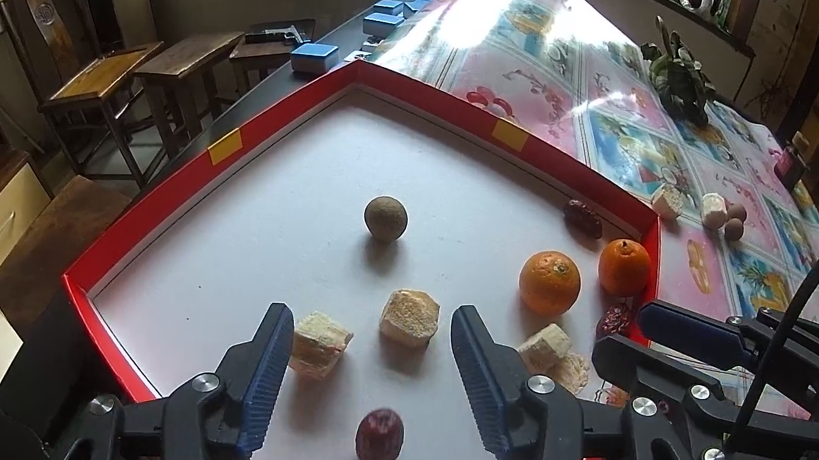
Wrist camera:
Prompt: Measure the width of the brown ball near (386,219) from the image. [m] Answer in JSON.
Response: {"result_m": 0.021}

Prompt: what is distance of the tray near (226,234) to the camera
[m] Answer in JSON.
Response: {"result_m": 0.195}

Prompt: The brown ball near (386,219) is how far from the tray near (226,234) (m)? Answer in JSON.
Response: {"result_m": 0.089}

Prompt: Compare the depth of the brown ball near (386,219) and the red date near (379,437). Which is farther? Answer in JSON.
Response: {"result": "brown ball"}

